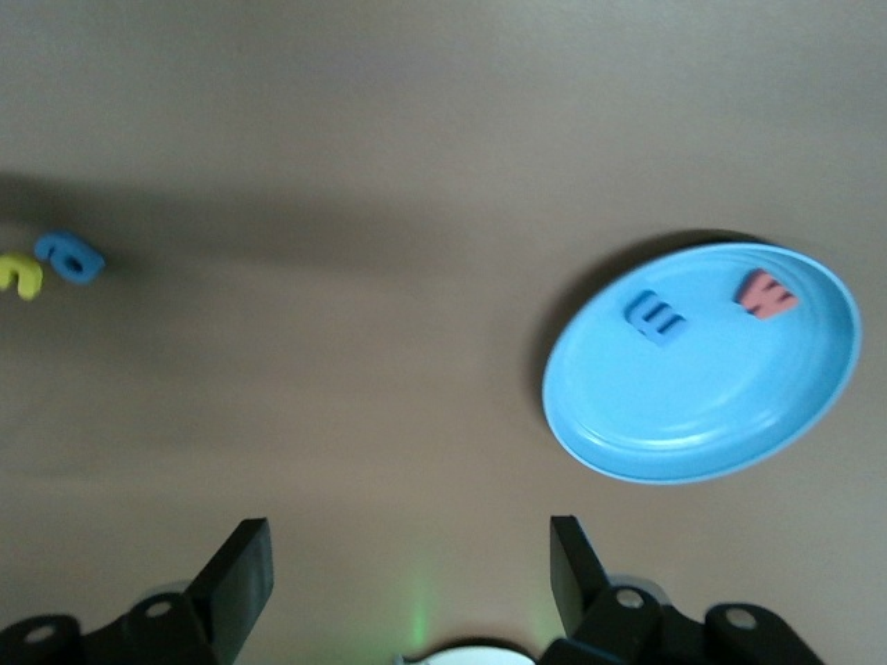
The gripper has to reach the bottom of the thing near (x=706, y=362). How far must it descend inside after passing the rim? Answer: 0.9 inches
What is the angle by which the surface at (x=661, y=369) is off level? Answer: 1°
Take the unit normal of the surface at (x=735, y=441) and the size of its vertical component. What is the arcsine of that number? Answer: 56°
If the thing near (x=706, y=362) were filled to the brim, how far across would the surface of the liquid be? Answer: 7.4 inches
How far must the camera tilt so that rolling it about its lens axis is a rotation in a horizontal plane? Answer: 34°
